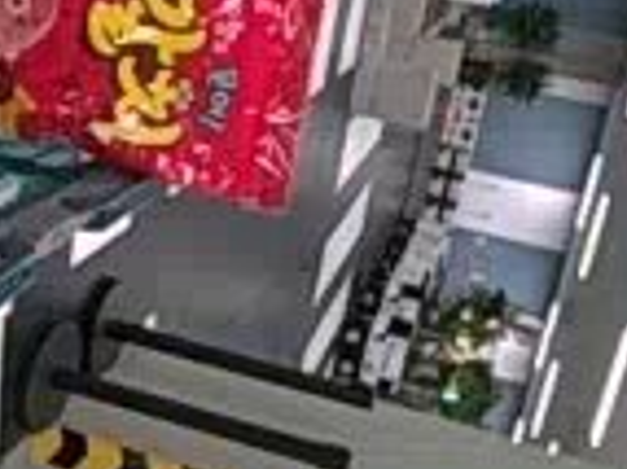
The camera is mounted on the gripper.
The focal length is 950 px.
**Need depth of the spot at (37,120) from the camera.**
41.6 cm.

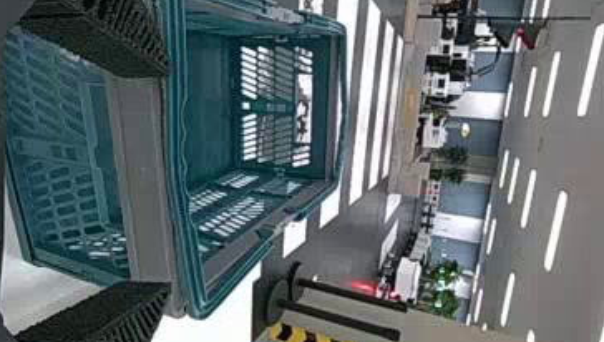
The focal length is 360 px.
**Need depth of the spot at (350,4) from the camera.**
320.9 cm.

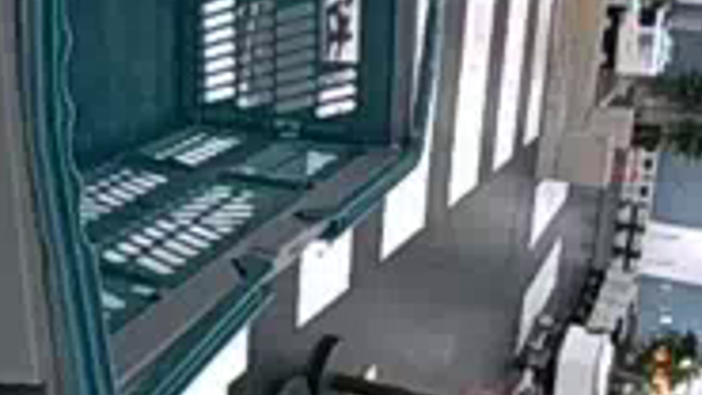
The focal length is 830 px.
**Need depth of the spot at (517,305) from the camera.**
664.4 cm.

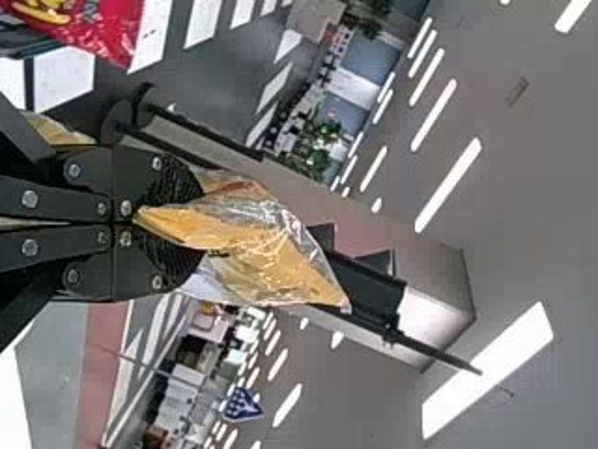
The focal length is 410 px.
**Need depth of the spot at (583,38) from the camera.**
288.7 cm.

